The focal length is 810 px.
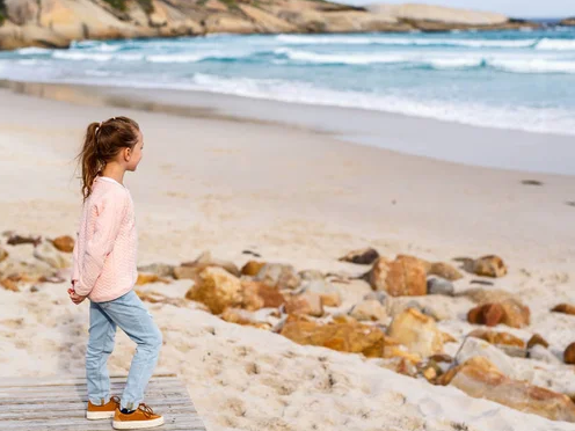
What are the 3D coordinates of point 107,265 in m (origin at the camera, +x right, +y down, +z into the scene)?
(-0.76, 0.21, 3.46)

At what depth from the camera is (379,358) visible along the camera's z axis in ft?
19.2

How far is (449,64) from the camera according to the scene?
123ft

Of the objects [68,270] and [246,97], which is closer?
[68,270]

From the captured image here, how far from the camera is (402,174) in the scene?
1241cm

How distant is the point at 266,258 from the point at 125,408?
4.91 meters

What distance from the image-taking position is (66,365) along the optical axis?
4892 mm

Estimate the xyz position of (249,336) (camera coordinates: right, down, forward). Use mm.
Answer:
(-268, 863, 5796)

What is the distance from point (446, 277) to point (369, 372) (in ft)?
10.0

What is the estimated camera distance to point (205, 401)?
4.48 metres

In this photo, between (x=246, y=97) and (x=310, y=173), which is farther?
(x=246, y=97)

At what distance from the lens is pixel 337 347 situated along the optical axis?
19.2 feet

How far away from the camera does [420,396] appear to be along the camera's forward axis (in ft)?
15.7

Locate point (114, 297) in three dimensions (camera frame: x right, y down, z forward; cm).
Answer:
(-74, 35, 348)

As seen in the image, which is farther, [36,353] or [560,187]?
[560,187]

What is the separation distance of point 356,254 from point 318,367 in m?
3.40

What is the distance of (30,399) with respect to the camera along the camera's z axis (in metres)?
3.77

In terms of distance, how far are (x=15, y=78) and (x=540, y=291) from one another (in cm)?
2618

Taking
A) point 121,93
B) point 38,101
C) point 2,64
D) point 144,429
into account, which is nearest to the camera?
point 144,429

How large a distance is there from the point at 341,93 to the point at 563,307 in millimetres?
17987

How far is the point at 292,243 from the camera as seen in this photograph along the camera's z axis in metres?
8.98

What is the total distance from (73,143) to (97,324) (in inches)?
439

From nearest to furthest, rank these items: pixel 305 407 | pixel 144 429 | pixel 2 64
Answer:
pixel 144 429 → pixel 305 407 → pixel 2 64
